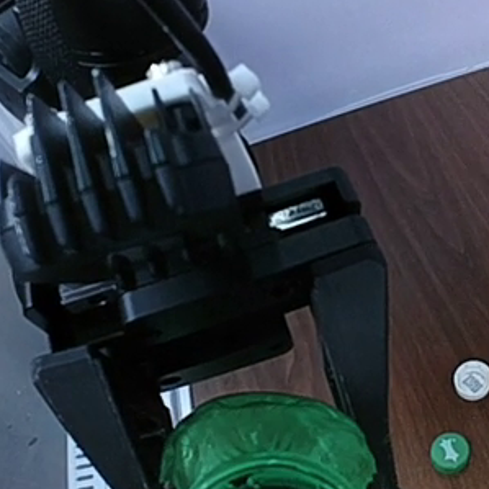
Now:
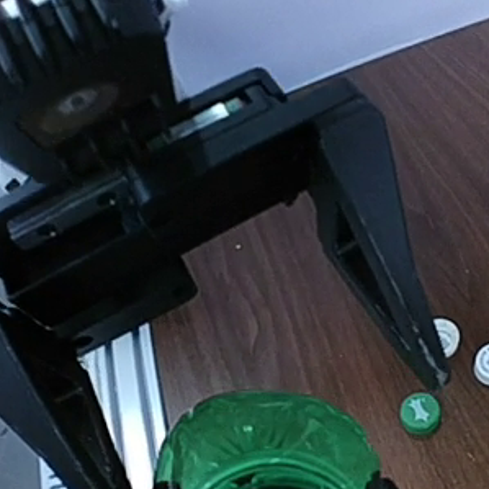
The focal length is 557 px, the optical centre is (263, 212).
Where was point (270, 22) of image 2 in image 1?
[319, 44]
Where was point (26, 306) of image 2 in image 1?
moved
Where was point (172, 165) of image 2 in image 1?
moved
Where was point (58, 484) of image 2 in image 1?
out of view
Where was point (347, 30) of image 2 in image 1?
[394, 56]
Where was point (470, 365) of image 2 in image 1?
out of view
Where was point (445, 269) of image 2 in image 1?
[482, 310]
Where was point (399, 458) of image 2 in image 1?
out of view
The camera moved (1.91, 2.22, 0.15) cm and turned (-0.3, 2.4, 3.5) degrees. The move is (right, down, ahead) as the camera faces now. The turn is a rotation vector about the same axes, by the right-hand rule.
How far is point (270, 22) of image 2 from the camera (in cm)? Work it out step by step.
Same point in image 1: (319, 44)
Lens distortion: too large to triangulate
Depth by eye ≈ 65.7 cm
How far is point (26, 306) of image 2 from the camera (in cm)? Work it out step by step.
Same point in image 1: it moved, so can't triangulate
Depth by eye ≈ 15.8 cm
